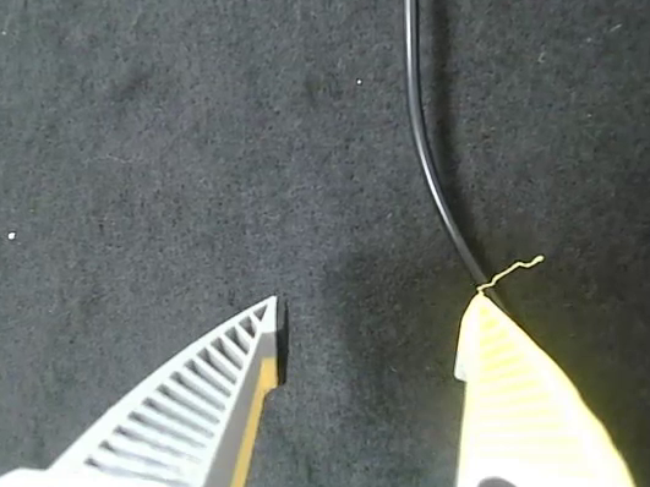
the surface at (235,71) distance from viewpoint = 153mm
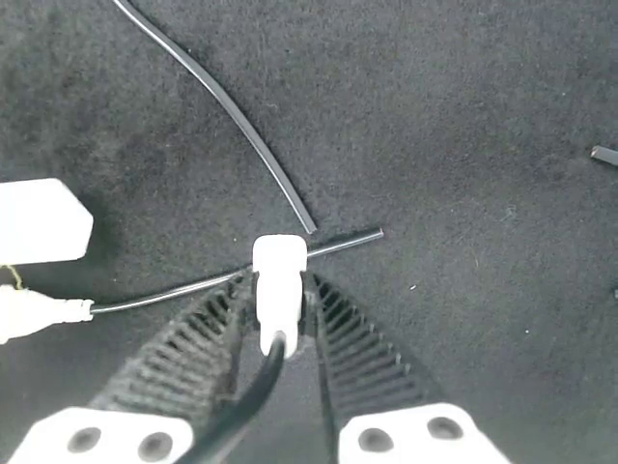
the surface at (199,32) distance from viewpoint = 164mm
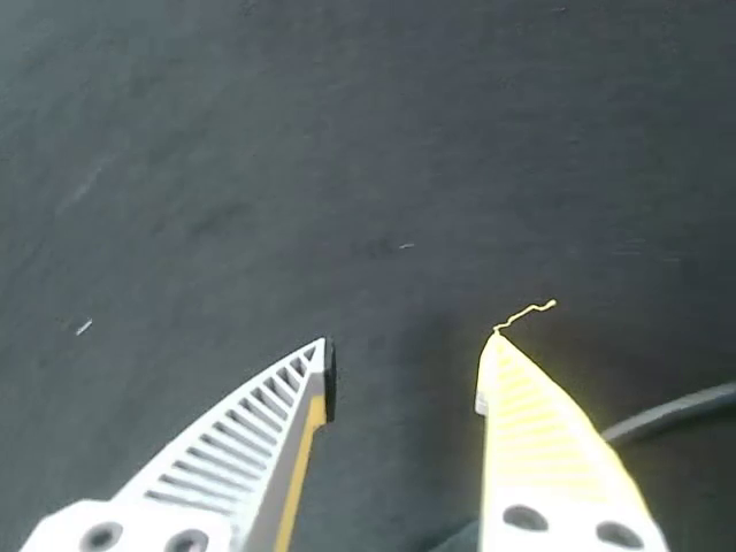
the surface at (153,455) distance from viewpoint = 173mm
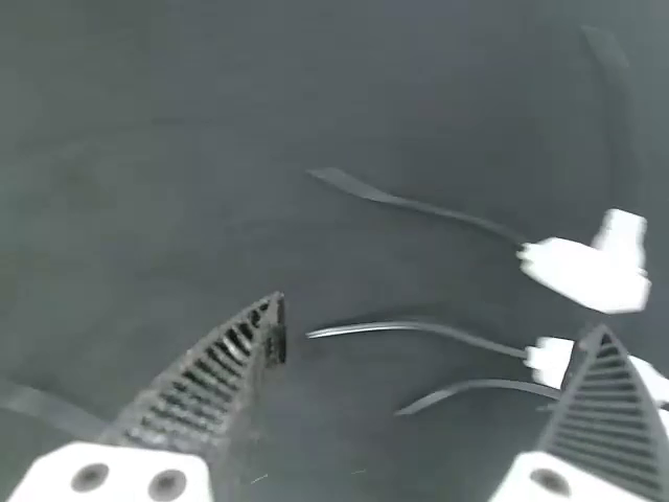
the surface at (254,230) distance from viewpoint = 279mm
